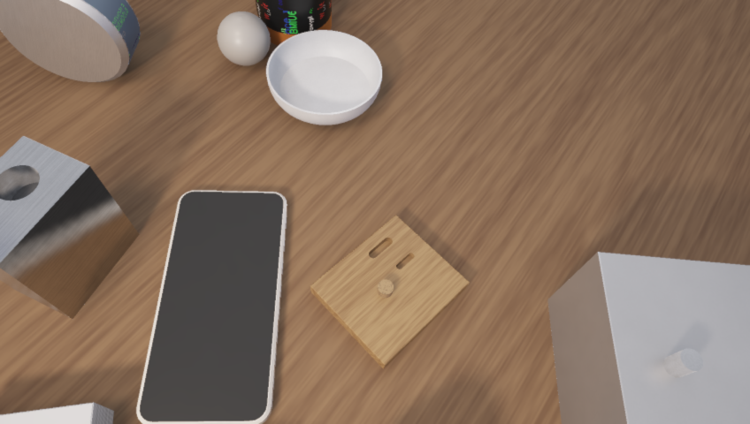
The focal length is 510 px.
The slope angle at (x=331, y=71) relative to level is 0 deg.
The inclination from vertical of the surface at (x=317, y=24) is 0 deg.
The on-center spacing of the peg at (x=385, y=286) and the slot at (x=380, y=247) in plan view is 2.9 cm.
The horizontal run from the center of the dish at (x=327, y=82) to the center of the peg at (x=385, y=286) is 17.1 cm.
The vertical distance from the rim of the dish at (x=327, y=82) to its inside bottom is 1.9 cm.
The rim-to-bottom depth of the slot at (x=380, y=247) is 0.5 cm.
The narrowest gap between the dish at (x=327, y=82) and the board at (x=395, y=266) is 8.2 cm.
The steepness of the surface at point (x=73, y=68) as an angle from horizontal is 90 deg.
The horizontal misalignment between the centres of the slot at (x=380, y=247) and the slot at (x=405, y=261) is 1.8 cm.
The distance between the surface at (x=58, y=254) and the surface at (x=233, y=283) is 9.3 cm.
